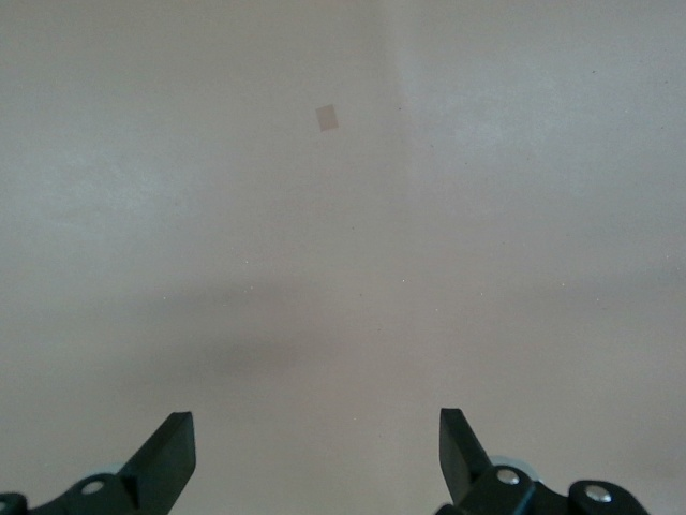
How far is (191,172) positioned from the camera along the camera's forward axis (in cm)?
56.0

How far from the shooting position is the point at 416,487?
62.6 centimetres

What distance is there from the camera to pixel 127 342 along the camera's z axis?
23.69 inches

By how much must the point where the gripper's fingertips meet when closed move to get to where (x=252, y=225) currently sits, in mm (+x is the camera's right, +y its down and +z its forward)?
(-118, -112, 405)

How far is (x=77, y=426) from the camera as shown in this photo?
0.625 meters

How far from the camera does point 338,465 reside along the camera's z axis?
0.623 m

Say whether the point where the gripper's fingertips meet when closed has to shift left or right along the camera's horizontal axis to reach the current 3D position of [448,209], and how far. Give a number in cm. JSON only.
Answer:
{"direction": "right", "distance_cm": 14.8}

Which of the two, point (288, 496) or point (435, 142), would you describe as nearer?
point (435, 142)

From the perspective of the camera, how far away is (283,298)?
1.918 feet

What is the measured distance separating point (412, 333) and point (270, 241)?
0.235 meters

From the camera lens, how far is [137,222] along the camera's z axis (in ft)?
1.880

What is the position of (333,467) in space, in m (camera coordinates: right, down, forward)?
(-0.019, 0.309, 0.624)

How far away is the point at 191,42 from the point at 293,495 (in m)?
0.660

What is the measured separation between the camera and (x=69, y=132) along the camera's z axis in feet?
1.823

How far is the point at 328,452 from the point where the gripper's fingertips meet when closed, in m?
0.508

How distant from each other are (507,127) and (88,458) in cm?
77.8

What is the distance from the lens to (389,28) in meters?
0.523

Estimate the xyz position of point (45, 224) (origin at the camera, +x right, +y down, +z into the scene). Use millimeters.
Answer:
(-421, -52, 577)

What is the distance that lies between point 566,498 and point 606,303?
0.561 m

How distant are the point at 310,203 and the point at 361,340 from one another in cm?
20.5

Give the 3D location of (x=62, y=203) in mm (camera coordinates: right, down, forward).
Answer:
(-394, -82, 571)

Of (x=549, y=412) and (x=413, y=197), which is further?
(x=549, y=412)

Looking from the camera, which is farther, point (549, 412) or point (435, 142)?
point (549, 412)

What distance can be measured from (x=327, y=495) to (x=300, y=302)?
306 mm

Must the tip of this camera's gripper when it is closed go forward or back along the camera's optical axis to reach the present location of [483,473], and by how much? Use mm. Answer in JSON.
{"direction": "back", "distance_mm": 50}
